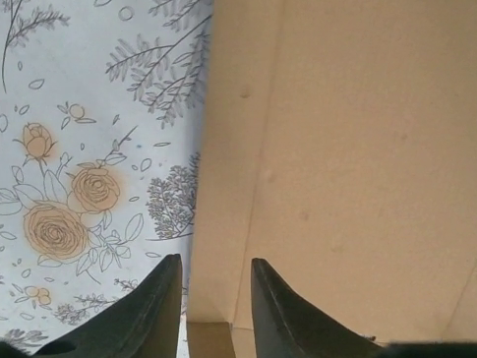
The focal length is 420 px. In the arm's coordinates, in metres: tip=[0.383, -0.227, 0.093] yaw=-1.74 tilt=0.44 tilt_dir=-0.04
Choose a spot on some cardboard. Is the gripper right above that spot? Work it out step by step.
Cardboard: at (420, 167)
Where the gripper would land: (229, 177)
Error right in the picture ~ 0.098 m
Error up in the picture ~ 0.010 m
Picture right, in the arm's axes = (cos(yaw), sin(yaw)) = (cos(-1.74), sin(-1.74)) = (-0.168, -0.986)
Picture up, in the arm's axes = (-sin(yaw), cos(yaw)) = (0.986, -0.168)
Move = error right * picture right + error up * picture up = 0.098 * (-0.168, -0.986) + 0.010 * (0.986, -0.168) = (-0.007, -0.098) m
New position = tip + move = (0.383, -0.227) + (-0.007, -0.098) = (0.376, -0.325) m
Distance to move = sqrt((-0.007)**2 + (-0.098)**2) = 0.098 m
Lined up (within 0.02 m)? 0.098 >= 0.02, so no
